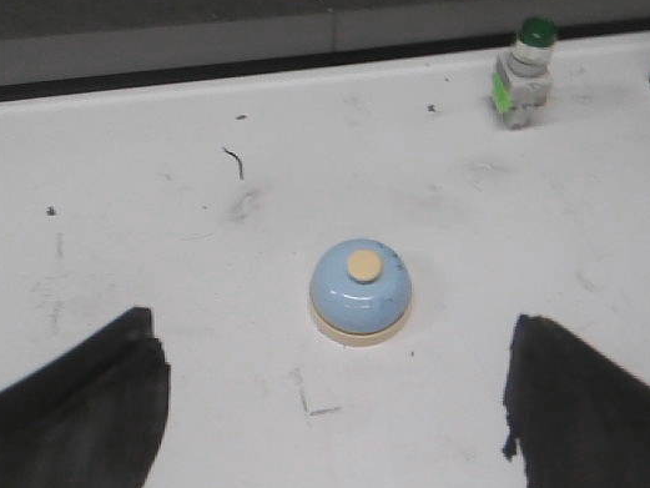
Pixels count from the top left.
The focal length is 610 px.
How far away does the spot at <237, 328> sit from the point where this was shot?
14.6 inches.
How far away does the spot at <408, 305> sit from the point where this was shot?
14.5 inches.
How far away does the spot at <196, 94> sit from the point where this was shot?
18.7 inches.
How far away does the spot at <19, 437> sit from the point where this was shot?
2.9 inches.
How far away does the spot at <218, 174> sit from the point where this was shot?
17.1 inches.
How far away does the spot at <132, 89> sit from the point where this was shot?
18.9 inches.
